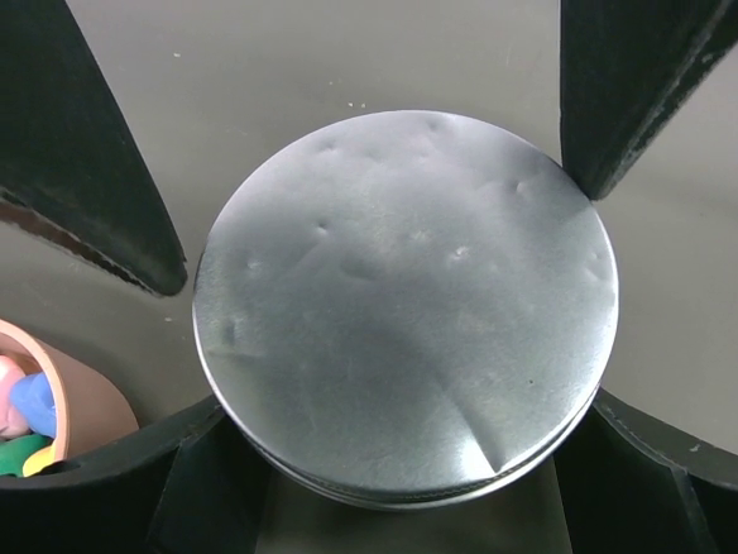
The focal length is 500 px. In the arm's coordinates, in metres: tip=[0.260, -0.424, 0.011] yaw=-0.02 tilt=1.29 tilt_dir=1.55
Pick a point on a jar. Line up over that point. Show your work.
Jar: at (405, 318)
Where the gripper would land: (414, 368)
Error right in the picture ≈ 0.000 m
Error up in the picture ≈ -0.009 m (measured in the arm's xy plane; from this camera angle, the point appears above the landing spot)
Picture right, in the arm's axes = (cos(yaw), sin(yaw)) = (cos(-0.02), sin(-0.02)) = (1.000, -0.020)
Picture up, in the arm's axes = (-sin(yaw), cos(yaw)) = (0.020, 1.000)
Move = error right * picture right + error up * picture up = 0.000 * (1.000, -0.020) + (-0.009) * (0.020, 1.000) = (0.000, -0.009) m
Target = tip + move = (0.260, -0.424) + (0.000, -0.009) = (0.260, -0.433) m
Length of the move = sqrt(0.000^2 + (-0.009)^2) = 0.009 m
Already lined up (within 0.02 m)? 0.009 < 0.02, so yes
